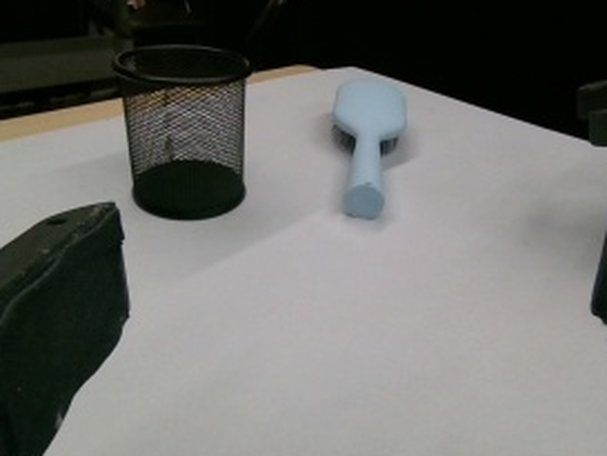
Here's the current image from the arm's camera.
Question: If I exchange the positions of the cup near (183, 81) and the brush handle near (363, 205), which way does the brush handle near (363, 205) travel in this photo, left or right?
Answer: left

Question: If you ran np.fliplr on the photo, which side would the cup near (183, 81) appear on, left or right?
Answer: right

Question: Compared with the cup near (183, 81), does the brush handle near (363, 205) have more room between it and the photo's top edge?
Answer: yes

Question: Calling sorted(objects, key=lambda o: o.y) on pixel coordinates with y pointing down, which is first, the cup near (183, 81) or the brush handle near (363, 205)?
Answer: the cup

